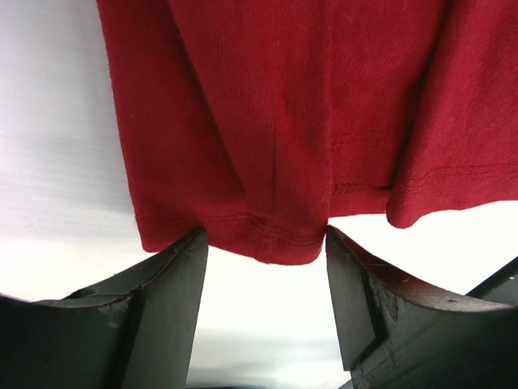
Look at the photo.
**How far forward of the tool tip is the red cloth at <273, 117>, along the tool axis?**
0.009 m

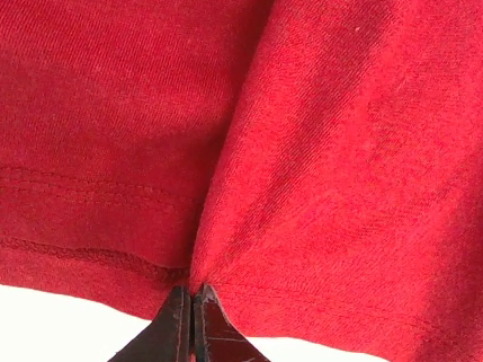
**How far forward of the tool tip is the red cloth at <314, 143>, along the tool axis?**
0.025 m

